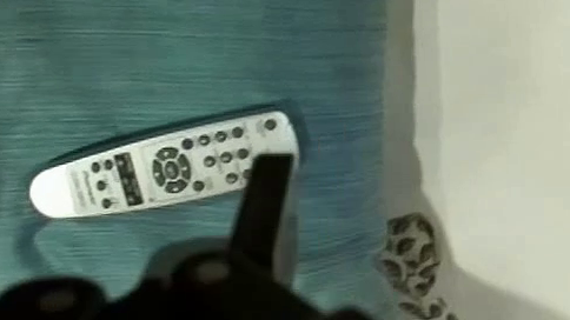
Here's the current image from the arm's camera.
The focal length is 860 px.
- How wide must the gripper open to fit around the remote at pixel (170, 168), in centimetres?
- I'd put it at 4.3 centimetres.
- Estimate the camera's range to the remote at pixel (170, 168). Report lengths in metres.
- Looks like 0.536 metres.
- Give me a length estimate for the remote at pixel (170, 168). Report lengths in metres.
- 0.168 metres or so.
